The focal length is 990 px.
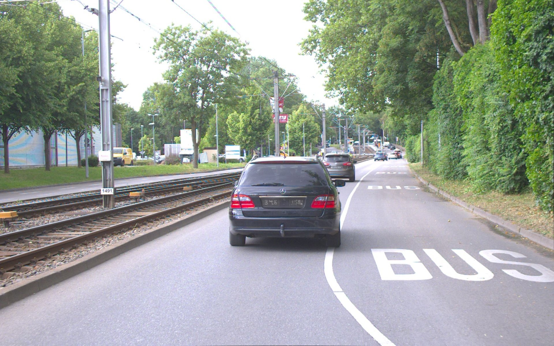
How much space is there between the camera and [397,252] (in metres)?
15.4

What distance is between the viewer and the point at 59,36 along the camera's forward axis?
6683cm

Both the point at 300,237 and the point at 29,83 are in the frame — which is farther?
the point at 29,83

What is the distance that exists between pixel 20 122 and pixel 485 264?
53351mm

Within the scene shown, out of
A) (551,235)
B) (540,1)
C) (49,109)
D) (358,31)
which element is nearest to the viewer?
(551,235)

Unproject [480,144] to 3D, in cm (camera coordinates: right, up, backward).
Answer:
(652, 79, -3140)

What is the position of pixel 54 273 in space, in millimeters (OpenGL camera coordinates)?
(-2556, -1203, -11480)

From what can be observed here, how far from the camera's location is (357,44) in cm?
6076

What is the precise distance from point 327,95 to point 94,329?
66753 millimetres

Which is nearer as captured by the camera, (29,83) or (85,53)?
(29,83)

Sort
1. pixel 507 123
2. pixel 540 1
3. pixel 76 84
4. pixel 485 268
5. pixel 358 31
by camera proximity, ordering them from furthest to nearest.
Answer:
pixel 76 84 > pixel 358 31 > pixel 507 123 > pixel 540 1 > pixel 485 268

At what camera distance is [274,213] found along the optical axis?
47.8 ft

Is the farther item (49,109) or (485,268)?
(49,109)

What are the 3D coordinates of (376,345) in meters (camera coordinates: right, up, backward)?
(0.80, -1.38, -7.80)

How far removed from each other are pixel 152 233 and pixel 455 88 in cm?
2499

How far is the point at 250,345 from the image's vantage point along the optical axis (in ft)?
25.6

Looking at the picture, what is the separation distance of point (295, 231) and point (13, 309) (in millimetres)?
5711

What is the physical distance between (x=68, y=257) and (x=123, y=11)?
48.8 ft

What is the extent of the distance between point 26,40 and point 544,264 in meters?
46.5

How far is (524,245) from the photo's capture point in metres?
16.6

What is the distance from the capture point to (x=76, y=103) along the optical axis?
71932 millimetres

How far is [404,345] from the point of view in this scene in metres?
7.90

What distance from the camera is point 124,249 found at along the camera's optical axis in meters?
14.4
